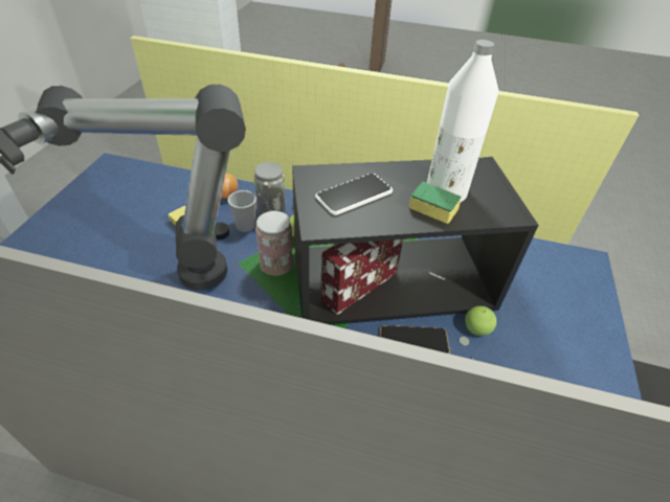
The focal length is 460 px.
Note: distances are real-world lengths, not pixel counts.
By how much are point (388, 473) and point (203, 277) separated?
601 millimetres

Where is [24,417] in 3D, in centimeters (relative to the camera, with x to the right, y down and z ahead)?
(-83.8, 45.1, 124.6)

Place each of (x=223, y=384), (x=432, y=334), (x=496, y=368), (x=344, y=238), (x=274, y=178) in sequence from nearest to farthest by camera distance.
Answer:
1. (x=496, y=368)
2. (x=223, y=384)
3. (x=344, y=238)
4. (x=432, y=334)
5. (x=274, y=178)

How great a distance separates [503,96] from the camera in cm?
137.0

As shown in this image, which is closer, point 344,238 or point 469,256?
point 344,238

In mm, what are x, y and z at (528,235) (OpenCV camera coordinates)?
(396, -31, 947)

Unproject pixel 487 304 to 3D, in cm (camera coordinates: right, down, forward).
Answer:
(36.8, 13.0, 111.6)

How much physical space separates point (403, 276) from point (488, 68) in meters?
0.543

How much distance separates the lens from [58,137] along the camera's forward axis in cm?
98.3

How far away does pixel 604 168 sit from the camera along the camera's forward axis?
1.439 metres

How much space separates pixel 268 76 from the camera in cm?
152.1

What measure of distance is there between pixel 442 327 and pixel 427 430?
384 mm

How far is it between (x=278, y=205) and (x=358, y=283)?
1.222 feet

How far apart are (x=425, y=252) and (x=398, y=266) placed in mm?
95

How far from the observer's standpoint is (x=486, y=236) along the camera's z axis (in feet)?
3.714

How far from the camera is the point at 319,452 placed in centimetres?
88.5

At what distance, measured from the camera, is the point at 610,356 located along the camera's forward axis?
1.044m

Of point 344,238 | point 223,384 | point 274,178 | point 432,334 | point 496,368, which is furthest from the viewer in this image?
point 274,178

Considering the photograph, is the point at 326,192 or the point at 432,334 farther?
the point at 432,334

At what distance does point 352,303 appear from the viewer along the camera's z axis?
1098mm

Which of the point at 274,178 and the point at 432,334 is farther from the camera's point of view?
the point at 274,178

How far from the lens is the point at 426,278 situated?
116.9 centimetres

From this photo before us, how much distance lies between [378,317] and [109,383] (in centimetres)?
58.4
